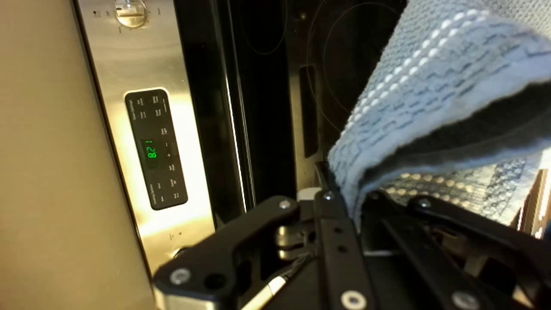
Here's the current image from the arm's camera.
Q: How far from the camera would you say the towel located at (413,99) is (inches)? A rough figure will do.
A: 5
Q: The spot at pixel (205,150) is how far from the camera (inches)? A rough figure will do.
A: 27
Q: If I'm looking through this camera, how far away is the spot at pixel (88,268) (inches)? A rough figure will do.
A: 27
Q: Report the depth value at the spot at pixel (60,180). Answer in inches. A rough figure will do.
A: 24
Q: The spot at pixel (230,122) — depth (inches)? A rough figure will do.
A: 29
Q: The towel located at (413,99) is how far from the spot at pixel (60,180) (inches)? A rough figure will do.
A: 27
